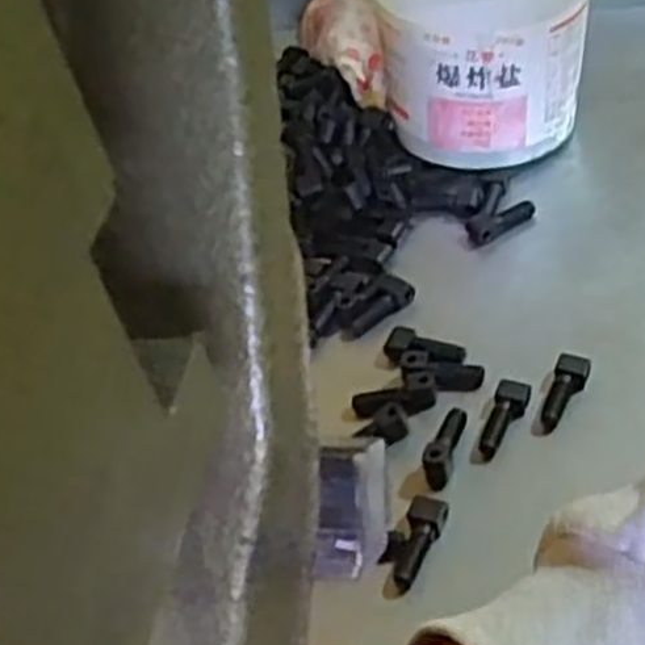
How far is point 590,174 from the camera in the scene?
1.715 ft

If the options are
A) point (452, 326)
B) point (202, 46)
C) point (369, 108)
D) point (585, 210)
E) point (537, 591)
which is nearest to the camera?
point (202, 46)

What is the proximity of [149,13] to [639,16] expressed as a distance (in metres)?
0.548

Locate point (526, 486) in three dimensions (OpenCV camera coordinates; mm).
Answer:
(80, 64, 394)

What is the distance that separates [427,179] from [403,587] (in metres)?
0.240

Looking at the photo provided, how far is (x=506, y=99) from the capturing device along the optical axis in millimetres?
499

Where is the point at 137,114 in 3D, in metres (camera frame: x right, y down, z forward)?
(-0.027, -0.030, 0.147)

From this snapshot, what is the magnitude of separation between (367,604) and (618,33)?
0.402 m

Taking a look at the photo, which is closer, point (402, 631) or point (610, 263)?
point (402, 631)

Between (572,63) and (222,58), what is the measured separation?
398 mm

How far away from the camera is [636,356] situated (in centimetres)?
42.9

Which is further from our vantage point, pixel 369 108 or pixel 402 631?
pixel 369 108

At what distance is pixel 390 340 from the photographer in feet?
1.474

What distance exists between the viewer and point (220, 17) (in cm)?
14.1

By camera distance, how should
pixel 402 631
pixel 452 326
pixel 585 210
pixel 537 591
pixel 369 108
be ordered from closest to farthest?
pixel 537 591 → pixel 402 631 → pixel 452 326 → pixel 585 210 → pixel 369 108

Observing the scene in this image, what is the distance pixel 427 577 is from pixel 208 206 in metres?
0.261

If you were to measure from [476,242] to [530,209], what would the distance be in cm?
3.4

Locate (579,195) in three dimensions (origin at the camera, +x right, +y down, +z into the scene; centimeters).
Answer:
(13.2, -6.6, 51.2)

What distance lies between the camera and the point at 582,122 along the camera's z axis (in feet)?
1.795

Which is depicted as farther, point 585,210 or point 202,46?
point 585,210

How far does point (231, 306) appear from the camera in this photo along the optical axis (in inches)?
5.81

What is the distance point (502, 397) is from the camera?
0.414m

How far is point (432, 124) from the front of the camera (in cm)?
51.6
